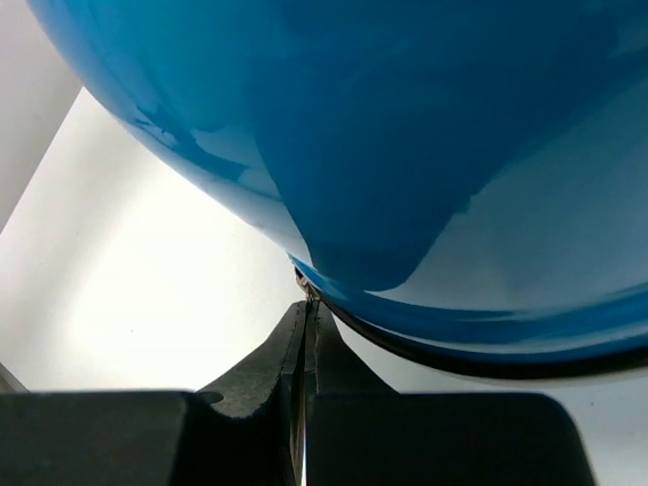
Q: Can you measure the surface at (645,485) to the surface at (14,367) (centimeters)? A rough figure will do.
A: Approximately 47 cm.
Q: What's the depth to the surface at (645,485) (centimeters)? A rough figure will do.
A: About 17 cm from the camera.
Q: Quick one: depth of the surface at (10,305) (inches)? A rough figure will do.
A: Depth: 19 in.
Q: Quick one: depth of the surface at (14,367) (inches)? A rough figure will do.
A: Looks like 16 in.
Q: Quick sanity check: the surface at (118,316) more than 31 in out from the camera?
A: no
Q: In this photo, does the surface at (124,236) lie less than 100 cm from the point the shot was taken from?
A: yes
